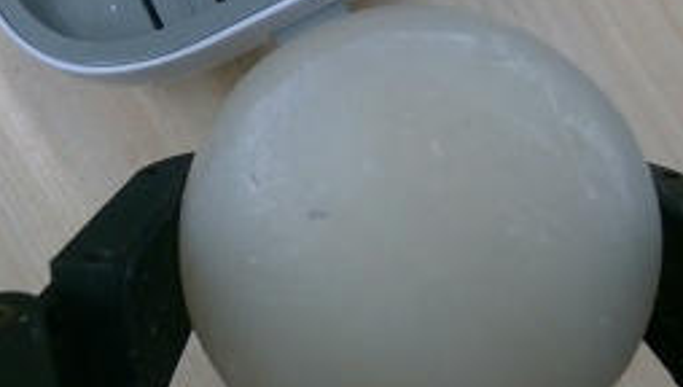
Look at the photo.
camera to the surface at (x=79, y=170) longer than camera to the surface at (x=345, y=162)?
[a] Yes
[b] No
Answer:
a
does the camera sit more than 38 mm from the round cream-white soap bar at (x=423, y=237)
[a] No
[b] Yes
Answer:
b
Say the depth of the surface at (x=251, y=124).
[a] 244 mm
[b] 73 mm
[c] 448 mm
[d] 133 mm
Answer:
b
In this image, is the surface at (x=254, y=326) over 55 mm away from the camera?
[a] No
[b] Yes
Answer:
b
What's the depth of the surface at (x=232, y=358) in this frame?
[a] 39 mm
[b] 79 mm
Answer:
b
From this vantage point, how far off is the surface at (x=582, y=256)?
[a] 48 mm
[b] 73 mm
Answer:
b
